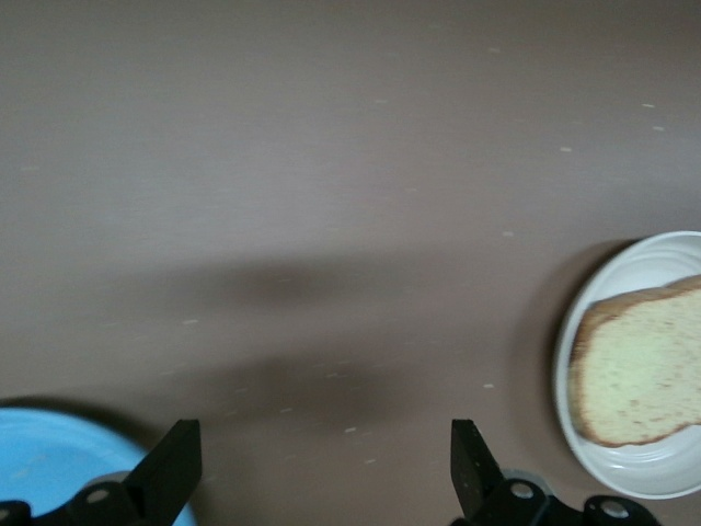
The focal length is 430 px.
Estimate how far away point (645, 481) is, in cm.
32.3
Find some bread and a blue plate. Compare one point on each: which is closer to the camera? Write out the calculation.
Bread: at (633, 386), depth ≈ 31.2 cm
Blue plate: at (55, 452), depth ≈ 23.6 cm
Depths: 23.6 < 31.2
Closer: blue plate
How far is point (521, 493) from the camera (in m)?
0.101
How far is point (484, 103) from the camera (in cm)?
28.6
